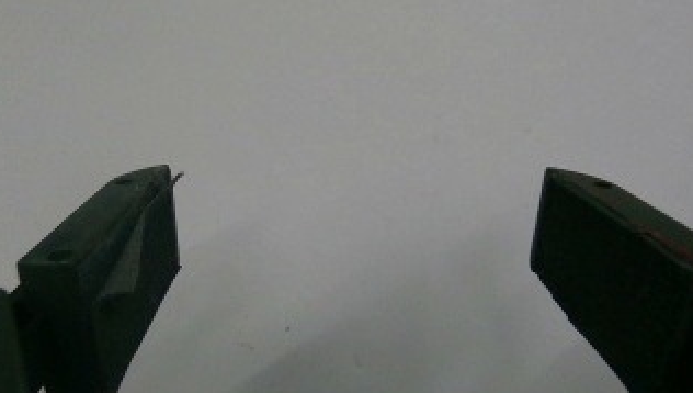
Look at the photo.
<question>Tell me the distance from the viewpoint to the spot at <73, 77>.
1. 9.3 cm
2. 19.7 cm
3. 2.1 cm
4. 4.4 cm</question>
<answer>2</answer>
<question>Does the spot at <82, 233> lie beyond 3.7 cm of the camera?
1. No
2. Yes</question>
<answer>2</answer>
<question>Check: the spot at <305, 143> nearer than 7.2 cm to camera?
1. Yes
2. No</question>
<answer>2</answer>
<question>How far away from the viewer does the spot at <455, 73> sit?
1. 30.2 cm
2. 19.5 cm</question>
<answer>2</answer>
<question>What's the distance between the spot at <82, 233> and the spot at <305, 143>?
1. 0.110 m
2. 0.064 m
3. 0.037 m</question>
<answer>1</answer>
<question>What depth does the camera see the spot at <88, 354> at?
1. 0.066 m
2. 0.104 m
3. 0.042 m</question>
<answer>1</answer>
